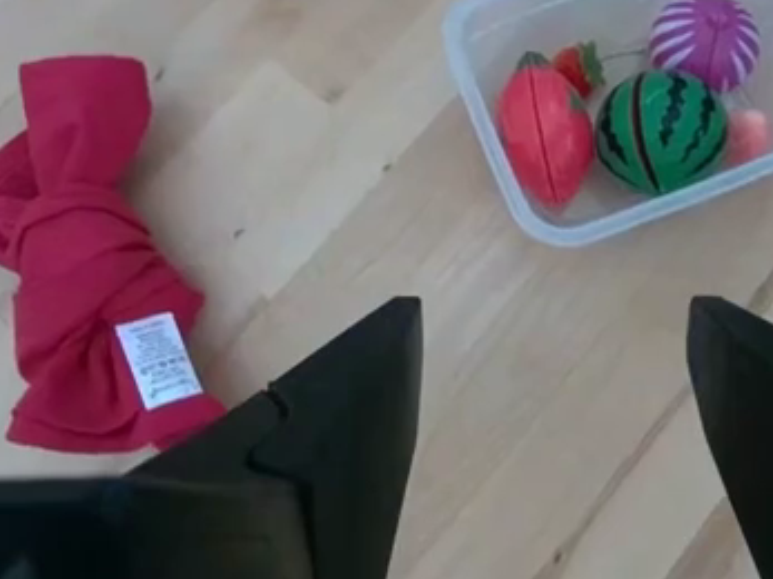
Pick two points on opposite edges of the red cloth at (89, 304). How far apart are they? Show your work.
True size ≈ 18.8 cm
Edge pixels: (34, 62), (123, 450)
Size in the image = √((123 - 34)² + (450 - 62)²) = 398 px
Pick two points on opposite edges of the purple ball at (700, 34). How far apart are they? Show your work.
True size ≈ 5.3 cm
Edge pixels: (658, 18), (758, 57)
Size in the image = √((758 - 658)² + (57 - 18)²) = 107 px
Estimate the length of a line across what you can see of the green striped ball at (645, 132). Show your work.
True size ≈ 5.9 cm
Edge pixels: (598, 132), (727, 132)
Size in the image = 727 - 598 = 129 px
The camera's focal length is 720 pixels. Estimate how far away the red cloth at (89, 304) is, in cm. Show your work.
Depth = focal length · true size / size in the image = 720 · 18.8 / 398 = 34.0 cm
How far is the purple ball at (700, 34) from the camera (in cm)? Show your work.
Depth = focal length · true size / size in the image = 720 · 5.3 / 107 = 35.7 cm
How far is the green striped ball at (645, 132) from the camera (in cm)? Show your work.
Depth = focal length · true size / size in the image = 720 · 5.9 / 129 = 32.9 cm
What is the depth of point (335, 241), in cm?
37.7
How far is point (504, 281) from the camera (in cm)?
37.2
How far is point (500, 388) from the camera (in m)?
0.361
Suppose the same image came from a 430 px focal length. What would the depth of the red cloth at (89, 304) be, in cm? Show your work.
Depth = focal length · true size / size in the image = 430 · 18.8 / 398 = 20.3 cm
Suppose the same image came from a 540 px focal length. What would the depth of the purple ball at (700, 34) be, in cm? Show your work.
Depth = focal length · true size / size in the image = 540 · 5.3 / 107 = 26.7 cm
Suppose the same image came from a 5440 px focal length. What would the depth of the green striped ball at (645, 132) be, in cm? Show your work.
Depth = focal length · true size / size in the image = 5440 · 5.9 / 129 = 248.8 cm
